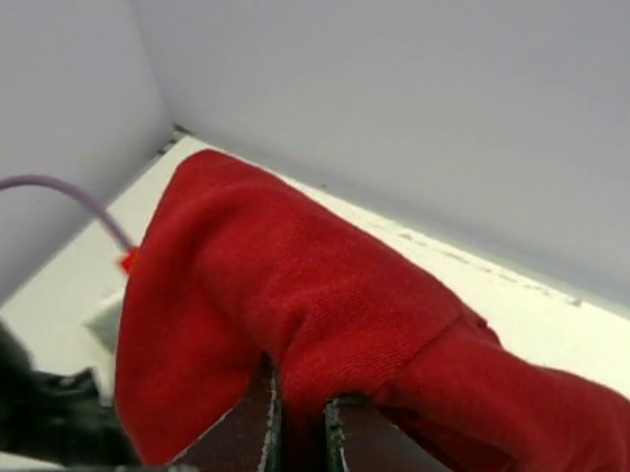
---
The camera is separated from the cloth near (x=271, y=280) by 5.2 inches.
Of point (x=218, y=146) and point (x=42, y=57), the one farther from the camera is point (x=218, y=146).
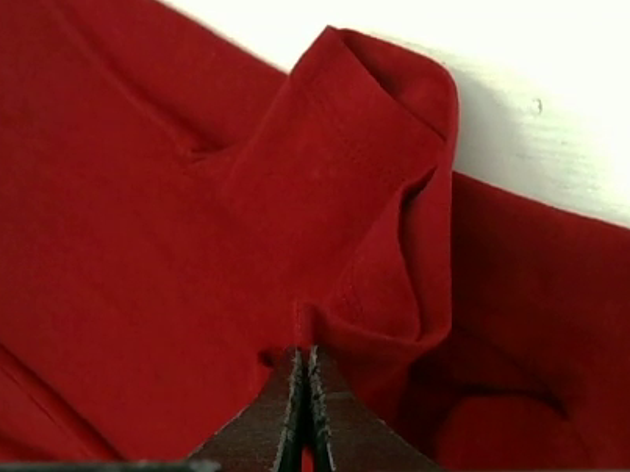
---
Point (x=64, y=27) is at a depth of 12.8 inches.
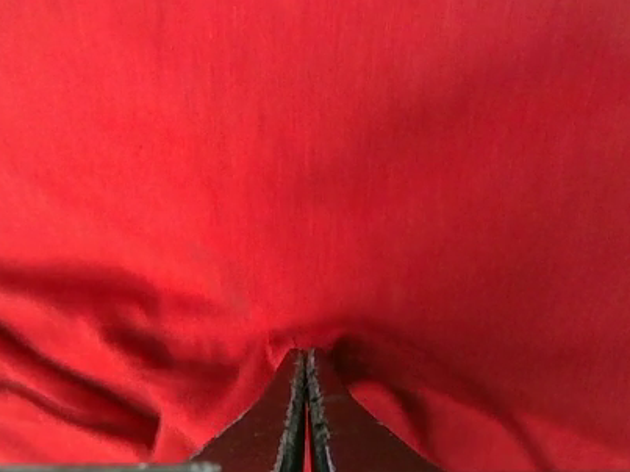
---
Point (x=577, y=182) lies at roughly 4.4 inches from the camera.
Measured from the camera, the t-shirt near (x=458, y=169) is 4.7 inches away.
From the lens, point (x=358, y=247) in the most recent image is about 5.4 inches away.
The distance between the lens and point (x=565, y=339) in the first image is 28.3 inches.
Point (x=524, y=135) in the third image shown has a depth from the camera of 4.4 inches.
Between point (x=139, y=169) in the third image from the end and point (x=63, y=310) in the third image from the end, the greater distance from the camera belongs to point (x=139, y=169) in the third image from the end.
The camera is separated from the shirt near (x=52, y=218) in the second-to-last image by 13.6 inches.
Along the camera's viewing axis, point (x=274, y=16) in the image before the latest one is 10.5 inches out.
